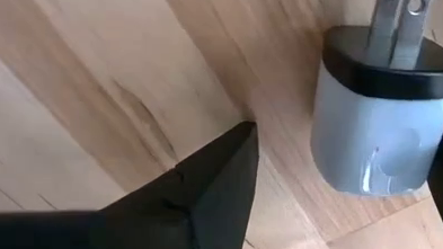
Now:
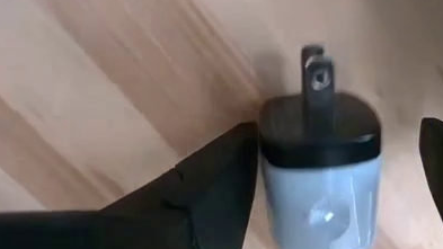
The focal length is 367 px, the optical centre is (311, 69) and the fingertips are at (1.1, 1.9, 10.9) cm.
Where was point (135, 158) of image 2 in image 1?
[167, 74]
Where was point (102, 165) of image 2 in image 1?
[127, 80]
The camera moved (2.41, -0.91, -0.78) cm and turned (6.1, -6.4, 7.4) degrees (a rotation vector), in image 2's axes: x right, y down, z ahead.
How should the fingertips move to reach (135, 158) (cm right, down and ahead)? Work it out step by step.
In image 1: (167, 74)
Lens distortion: small
Corrected for the turn = (167, 74) rotated by (-6.1, 6.4, -7.4) degrees = (216, 128)
Disparity in x = 216 − 135 = 81 px
Pixels from centre = 216 − 311 = -95 px
Depth = (focal length × move right − pixels from centre × move ahead) / disparity = (367 × 2.41 − (-95) × (-0.78)) / 81 = (884.47 − 74.1) / 81 = 810.37 / 81 = 10.0 cm
Right of the camera = (x − centre x) × depth / focal length = (135 − 311) × 10.0 / 367 = -4.8 cm
Down from the camera = (y − centre y) × depth / focal length = (158 − 69) × 10.0 / 367 = 2.4 cm
From the fingertips = (right, down, depth) − fingertips = (-4.8, 2.4, 10.0) − (1.1, 1.9, 10.9) = (-5.9, 0.5, -0.9) cm
Is that point where the fingertips would close? no
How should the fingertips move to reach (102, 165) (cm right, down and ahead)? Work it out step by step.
In image 1: (127, 80)
Lens distortion: small
Corrected for the turn = (127, 80) rotated by (-6.1, 6.4, -7.4) degrees = (179, 138)
Disparity in x = 179 − 102 = 77 px
Pixels from centre = 179 − 311 = -132 px
Depth = (focal length × move right − pixels from centre × move ahead) / disparity = (367 × 2.41 − (-132) × (-0.78)) / 77 = (884.47 − 102.96) / 77 = 781.51 / 77 = 10.1 cm
Right of the camera = (x − centre x) × depth / focal length = (102 − 311) × 10.1 / 367 = -5.8 cm
Down from the camera = (y − centre y) × depth / focal length = (165 − 69) × 10.1 / 367 = 2.6 cm
From the fingertips = (right, down, depth) − fingertips = (-5.8, 2.6, 10.1) − (1.1, 1.9, 10.9) = (-6.9, 0.7, -0.8) cm
Is that point where the fingertips would close? no
